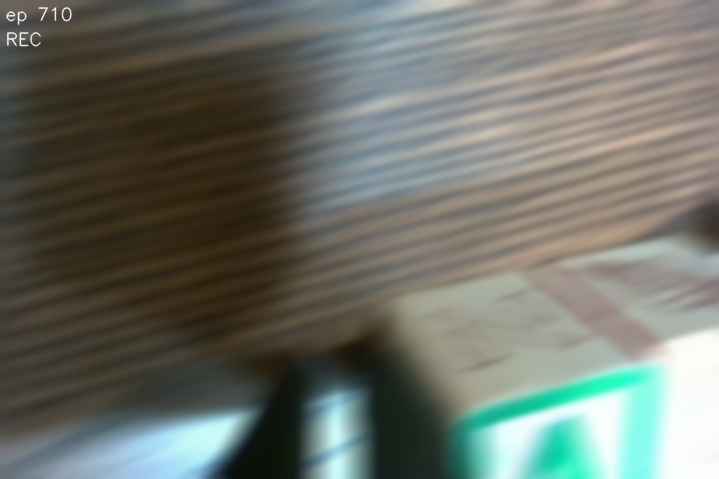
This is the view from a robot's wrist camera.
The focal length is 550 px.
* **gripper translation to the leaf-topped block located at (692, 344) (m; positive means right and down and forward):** 0.051, -0.019, -0.012
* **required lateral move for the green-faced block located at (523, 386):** right
